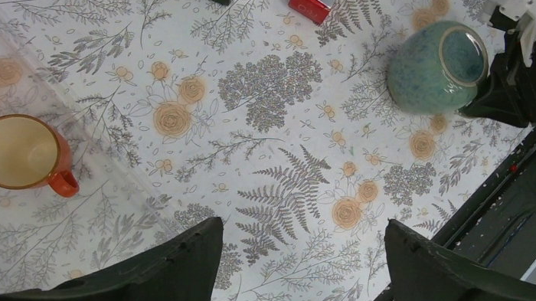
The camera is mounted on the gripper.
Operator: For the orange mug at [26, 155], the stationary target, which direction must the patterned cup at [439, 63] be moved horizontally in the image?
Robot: Left.
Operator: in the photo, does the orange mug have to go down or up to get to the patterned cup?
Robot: Up.
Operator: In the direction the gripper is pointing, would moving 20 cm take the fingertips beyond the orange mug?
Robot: Yes.
